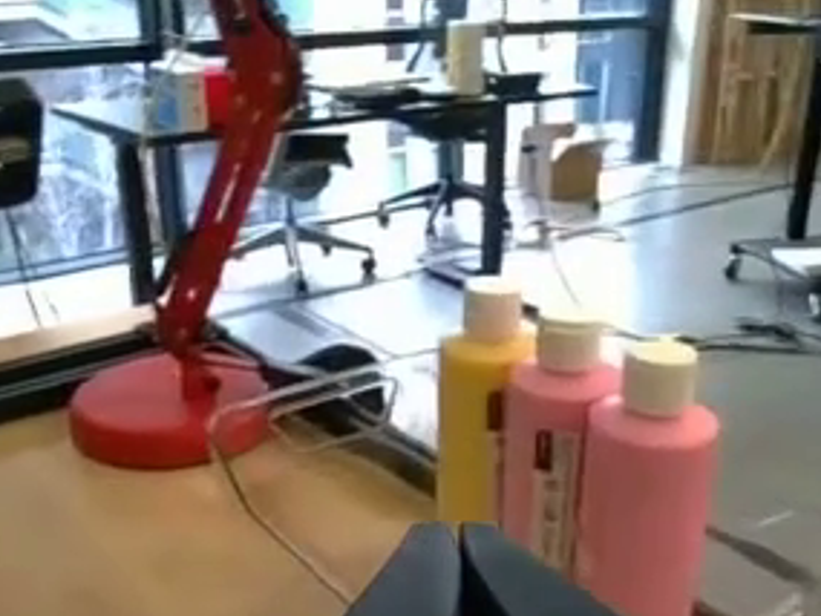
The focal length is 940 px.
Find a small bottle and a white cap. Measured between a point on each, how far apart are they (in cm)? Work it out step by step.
Small bottle: pixel (652, 441), depth ≈ 34.5 cm
White cap: pixel (658, 361), depth ≈ 34.5 cm
Gap in the image plane ≈ 3.0 cm
Depth gap = 34.5 − 34.5 = 0.0 cm
Total distance = √(gap in the image plane² + depth gap²) = √(3.0² + 0.0²) = 3.0 cm
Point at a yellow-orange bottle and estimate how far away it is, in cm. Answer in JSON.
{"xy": [479, 355], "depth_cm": 42.4}
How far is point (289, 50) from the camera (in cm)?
47.9
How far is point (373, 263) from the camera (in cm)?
387.1
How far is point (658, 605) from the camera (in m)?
0.37
